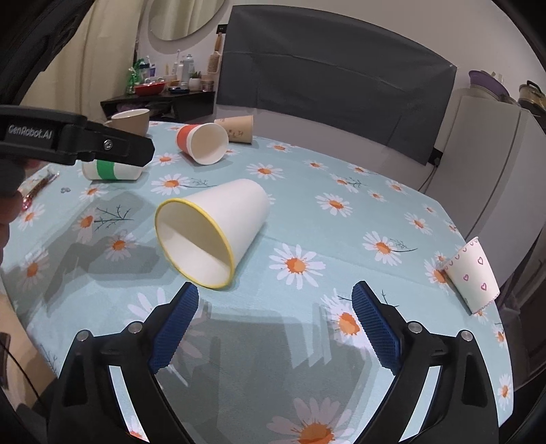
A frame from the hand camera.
The estimated depth of the point at x=301, y=312 from the camera is 16.1 cm.
The depth of the point at x=192, y=55 minus the depth of the point at x=424, y=219 comes out to 45.4 cm.
The point at x=292, y=59 appears at a camera distance of 74.8 cm.
Between the point at x=416, y=156 and the point at x=98, y=157, the one closer to the camera is the point at x=98, y=157.
From where the picture was taken, the point at x=189, y=175 is about 29.8 cm away.
